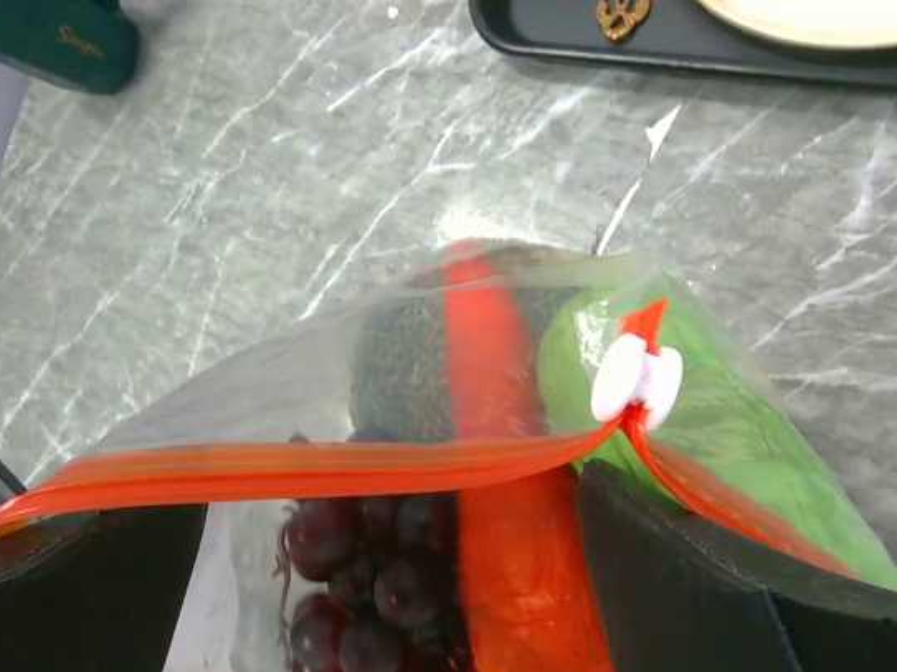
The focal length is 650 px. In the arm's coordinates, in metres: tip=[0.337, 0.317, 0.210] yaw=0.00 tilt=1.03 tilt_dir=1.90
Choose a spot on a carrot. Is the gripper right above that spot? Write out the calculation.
Carrot: at (536, 628)
Where the gripper would land: (387, 473)
Gap right in the image ~ 0.026 m
Gap up in the image ~ -0.039 m
Image right, in the arm's axes = (cos(yaw), sin(yaw)) = (cos(0.00), sin(0.00)) = (1.000, 0.000)
Image up, in the arm's axes = (-sin(yaw), cos(yaw)) = (0.000, 1.000)
Move = gap right * image right + gap up * image up = 0.026 * (1.000, 0.000) + (-0.039) * (0.000, 1.000) = (0.026, -0.039) m
New position = tip + move = (0.337, 0.317) + (0.026, -0.039) = (0.363, 0.278) m
Length of the move = sqrt(0.026**2 + (-0.039)**2) = 0.047 m
Lined up (within 0.02 m)? 0.047 >= 0.02, so no
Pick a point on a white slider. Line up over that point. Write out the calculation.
White slider: at (631, 378)
Where the gripper would land: (387, 473)
Gap right in the image ~ 0.055 m
Gap up in the image ~ 0.020 m
Image right, in the arm's axes = (cos(yaw), sin(yaw)) = (cos(0.00), sin(0.00)) = (1.000, 0.000)
Image up, in the arm's axes = (-sin(yaw), cos(yaw)) = (0.000, 1.000)
Move = gap right * image right + gap up * image up = 0.055 * (1.000, 0.000) + 0.020 * (0.000, 1.000) = (0.055, 0.020) m
New position = tip + move = (0.337, 0.317) + (0.055, 0.020) = (0.392, 0.337) m
Length of the move = sqrt(0.055**2 + 0.020**2) = 0.059 m
Lined up to begin with (within 0.02 m)? 0.059 >= 0.02, so no
